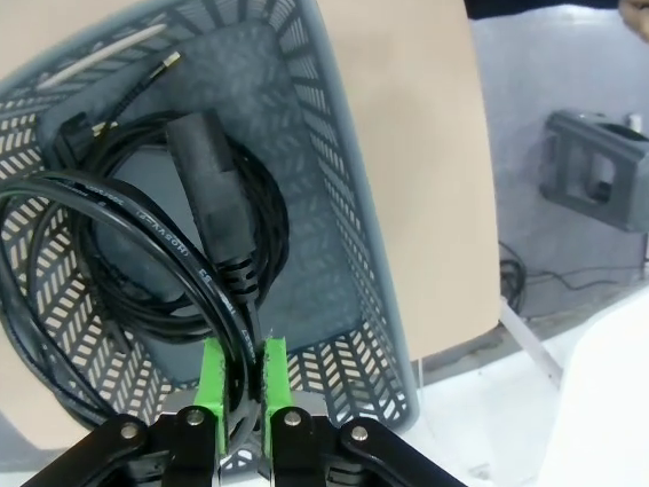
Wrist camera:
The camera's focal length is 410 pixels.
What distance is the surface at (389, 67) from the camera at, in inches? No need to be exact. 12 inches
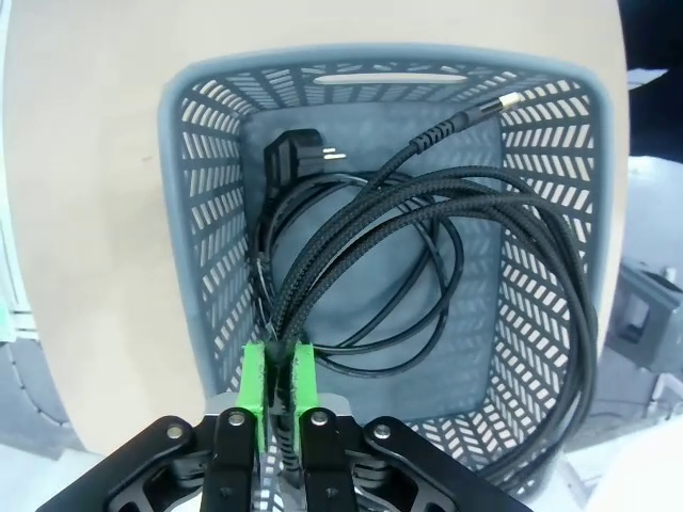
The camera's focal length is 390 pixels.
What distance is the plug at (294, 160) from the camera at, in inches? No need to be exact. 9 inches
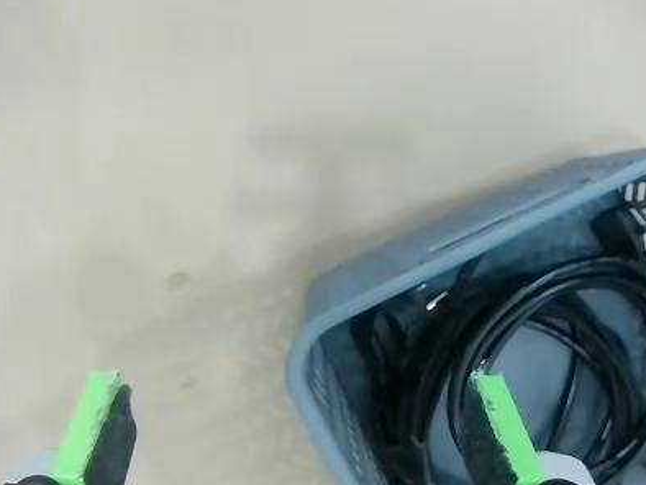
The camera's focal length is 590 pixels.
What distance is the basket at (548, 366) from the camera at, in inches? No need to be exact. 14 inches
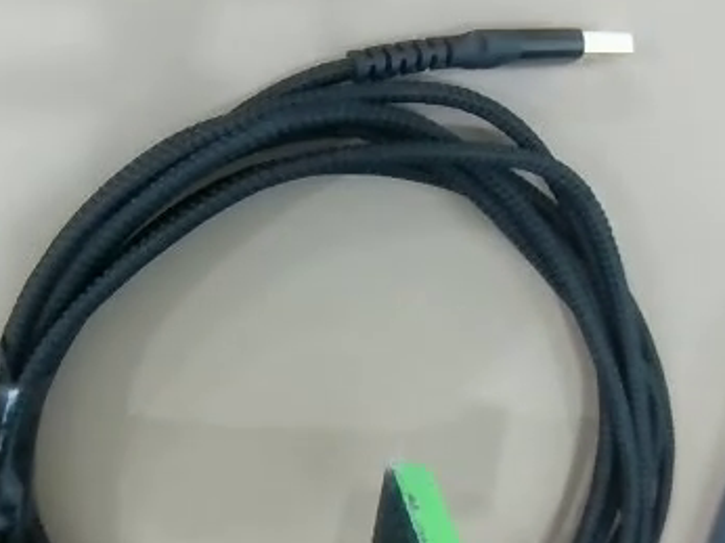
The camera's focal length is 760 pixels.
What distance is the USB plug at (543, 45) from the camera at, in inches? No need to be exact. 6 inches
